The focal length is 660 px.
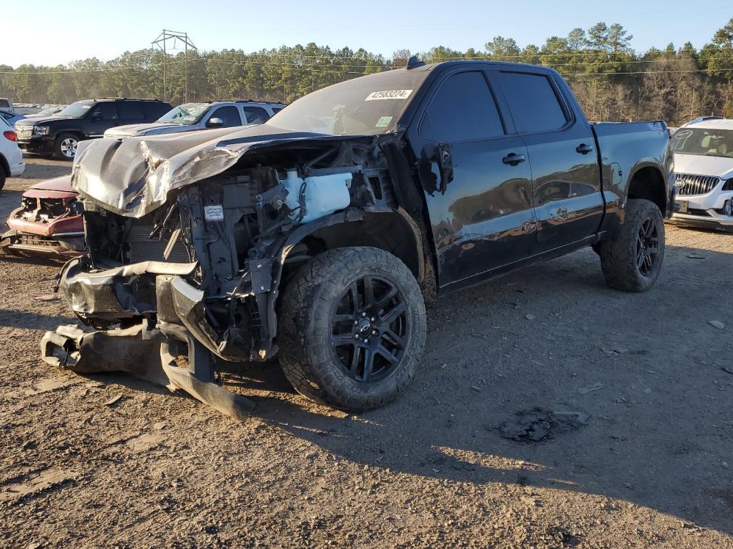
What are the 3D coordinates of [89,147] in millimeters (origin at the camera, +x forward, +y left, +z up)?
(4207, 1738, 800)

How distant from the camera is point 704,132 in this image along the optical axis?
11.9 metres

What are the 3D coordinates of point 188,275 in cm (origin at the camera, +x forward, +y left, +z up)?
(338, 90, 0)

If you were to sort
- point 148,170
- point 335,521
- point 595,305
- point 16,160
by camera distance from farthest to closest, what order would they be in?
point 16,160, point 595,305, point 148,170, point 335,521

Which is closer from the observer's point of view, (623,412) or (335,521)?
(335,521)

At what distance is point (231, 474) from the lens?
3132 mm

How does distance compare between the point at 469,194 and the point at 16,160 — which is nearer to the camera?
the point at 469,194

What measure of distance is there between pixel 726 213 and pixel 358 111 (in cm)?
828

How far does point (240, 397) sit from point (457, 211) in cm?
182

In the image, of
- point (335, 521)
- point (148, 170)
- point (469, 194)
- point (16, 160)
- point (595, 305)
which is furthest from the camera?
point (16, 160)

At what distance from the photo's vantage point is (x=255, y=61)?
7624cm

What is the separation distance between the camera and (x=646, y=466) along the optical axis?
325 cm

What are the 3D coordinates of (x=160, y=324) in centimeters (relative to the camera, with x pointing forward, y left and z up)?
(359, 110, -27)

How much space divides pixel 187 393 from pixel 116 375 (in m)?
0.72

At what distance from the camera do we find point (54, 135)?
19.4 m

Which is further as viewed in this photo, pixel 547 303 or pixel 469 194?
pixel 547 303

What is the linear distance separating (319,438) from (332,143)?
1.59 m

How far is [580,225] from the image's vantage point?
5.50 m

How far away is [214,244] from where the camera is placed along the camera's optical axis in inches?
134

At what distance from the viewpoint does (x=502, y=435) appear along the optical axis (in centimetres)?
356

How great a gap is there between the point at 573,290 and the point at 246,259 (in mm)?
4118

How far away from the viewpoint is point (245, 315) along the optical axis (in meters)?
3.41

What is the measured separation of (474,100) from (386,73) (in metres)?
0.72
